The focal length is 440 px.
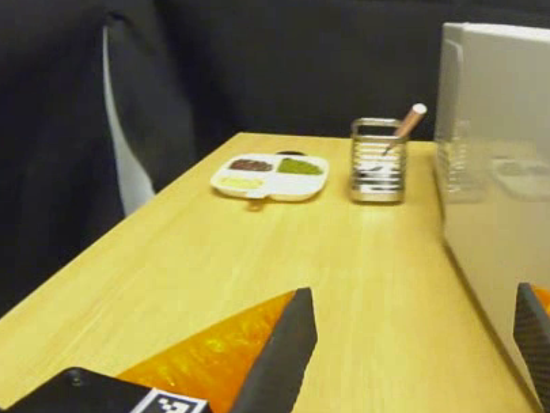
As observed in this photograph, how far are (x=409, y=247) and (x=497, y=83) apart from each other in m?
0.249

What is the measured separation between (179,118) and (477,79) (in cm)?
94.4

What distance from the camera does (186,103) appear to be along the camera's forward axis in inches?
44.66

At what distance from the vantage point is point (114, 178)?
1.120 metres

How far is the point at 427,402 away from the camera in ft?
0.869

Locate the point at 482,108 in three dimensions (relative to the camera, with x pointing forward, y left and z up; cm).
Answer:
(31.4, -16.7, 8.8)

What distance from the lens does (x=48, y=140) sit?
84.0cm

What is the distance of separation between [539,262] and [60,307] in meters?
0.399

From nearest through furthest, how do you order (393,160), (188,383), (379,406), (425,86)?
(188,383)
(379,406)
(393,160)
(425,86)

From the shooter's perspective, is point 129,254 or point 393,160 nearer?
point 129,254

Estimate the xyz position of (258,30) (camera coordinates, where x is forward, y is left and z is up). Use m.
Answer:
(0.876, 0.051, 0.423)

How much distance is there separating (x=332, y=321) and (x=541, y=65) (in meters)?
0.280

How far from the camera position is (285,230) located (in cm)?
52.9

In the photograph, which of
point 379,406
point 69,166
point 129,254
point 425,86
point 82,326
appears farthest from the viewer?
point 69,166

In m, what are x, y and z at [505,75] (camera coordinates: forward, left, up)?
(0.260, -0.161, 0.102)

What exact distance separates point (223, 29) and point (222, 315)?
2.498 feet

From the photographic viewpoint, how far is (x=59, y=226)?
36.45 inches

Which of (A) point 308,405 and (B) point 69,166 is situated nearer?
(A) point 308,405

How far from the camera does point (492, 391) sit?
0.857 feet

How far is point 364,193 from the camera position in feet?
1.945

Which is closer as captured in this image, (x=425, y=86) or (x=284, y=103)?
(x=425, y=86)

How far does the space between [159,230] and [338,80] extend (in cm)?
55.4

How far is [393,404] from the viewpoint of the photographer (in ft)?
0.884
